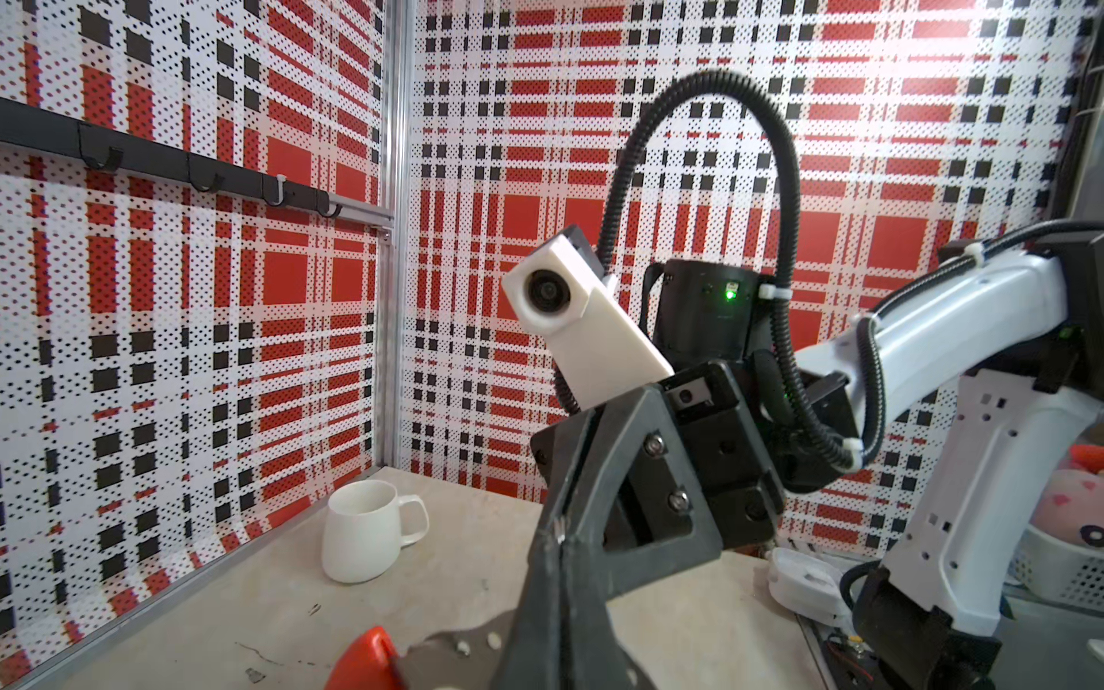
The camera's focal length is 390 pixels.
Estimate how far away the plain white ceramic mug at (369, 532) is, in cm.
51.3
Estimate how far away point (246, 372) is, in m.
0.538
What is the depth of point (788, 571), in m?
0.519
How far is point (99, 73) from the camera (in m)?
0.354
